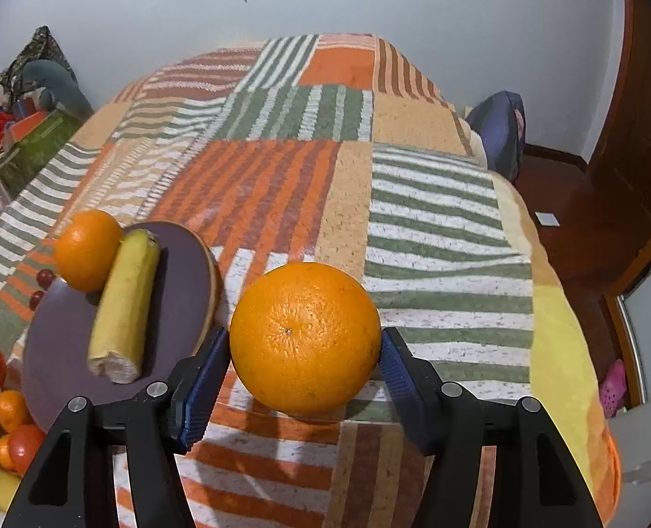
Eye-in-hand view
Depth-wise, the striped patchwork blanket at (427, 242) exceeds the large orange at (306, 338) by 10.8 centimeters.
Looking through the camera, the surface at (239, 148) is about 31.1 centimeters away.
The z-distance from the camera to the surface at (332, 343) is 9.6 centimeters.
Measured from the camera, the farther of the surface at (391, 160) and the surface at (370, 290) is the surface at (391, 160).
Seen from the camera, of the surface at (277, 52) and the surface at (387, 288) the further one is the surface at (277, 52).
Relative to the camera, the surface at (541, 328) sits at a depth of 16.9 centimeters.
